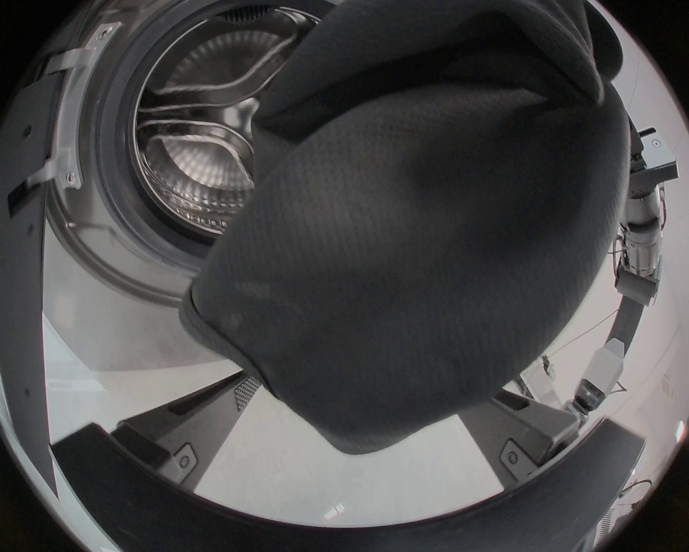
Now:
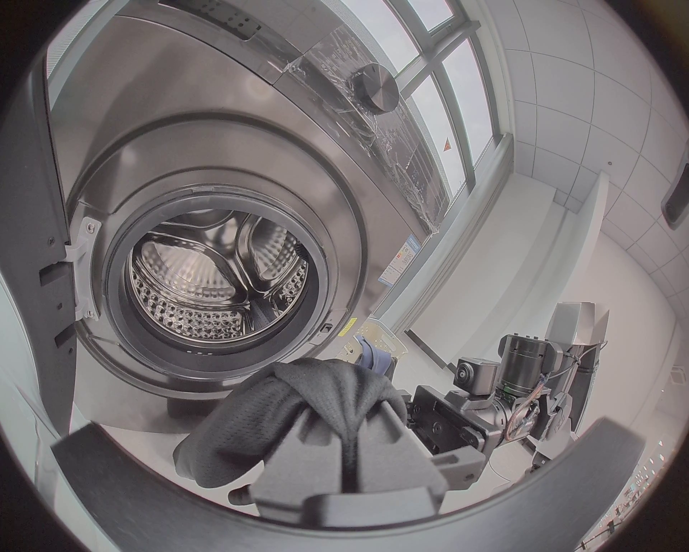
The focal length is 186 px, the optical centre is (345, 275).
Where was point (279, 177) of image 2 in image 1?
out of view
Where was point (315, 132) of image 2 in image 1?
out of view
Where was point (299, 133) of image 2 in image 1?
out of view
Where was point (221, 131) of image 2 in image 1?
out of view
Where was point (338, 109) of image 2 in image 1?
out of view
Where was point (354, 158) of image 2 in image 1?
out of view
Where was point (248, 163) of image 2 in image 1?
out of view
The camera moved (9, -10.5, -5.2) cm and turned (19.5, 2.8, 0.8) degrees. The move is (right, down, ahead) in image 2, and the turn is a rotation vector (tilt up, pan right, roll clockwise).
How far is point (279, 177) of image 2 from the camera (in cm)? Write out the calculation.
In image 1: out of view, so can't triangulate
Depth by eye: about 17.6 cm
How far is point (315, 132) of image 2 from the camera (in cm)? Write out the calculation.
In image 1: out of view, so can't triangulate
Depth by eye: about 15.7 cm
